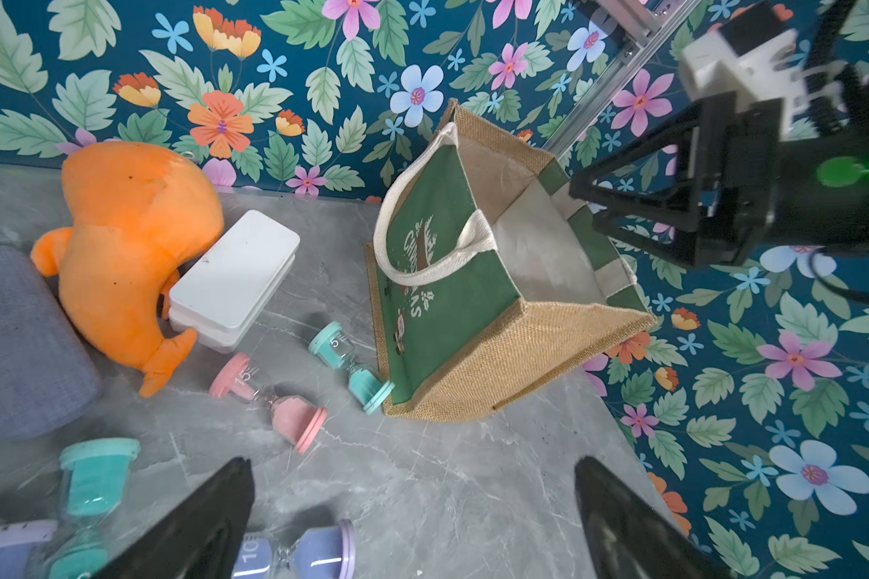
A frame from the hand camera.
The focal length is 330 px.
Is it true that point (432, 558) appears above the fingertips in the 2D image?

No.

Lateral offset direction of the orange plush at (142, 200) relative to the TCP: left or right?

Left.

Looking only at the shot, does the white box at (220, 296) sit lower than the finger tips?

No.

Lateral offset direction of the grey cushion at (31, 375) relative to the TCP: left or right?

Left.

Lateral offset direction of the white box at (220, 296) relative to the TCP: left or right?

Left.

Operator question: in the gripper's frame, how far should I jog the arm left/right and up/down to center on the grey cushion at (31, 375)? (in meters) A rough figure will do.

Left 0.28 m and down 0.07 m.

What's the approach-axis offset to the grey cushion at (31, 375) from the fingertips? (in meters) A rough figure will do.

Around 0.12 m.

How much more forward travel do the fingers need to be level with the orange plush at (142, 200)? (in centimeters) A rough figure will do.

Around 23 cm.

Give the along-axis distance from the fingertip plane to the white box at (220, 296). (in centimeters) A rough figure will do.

Around 21 cm.

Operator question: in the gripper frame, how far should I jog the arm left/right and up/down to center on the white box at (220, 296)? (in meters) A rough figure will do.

Left 0.19 m and down 0.06 m.

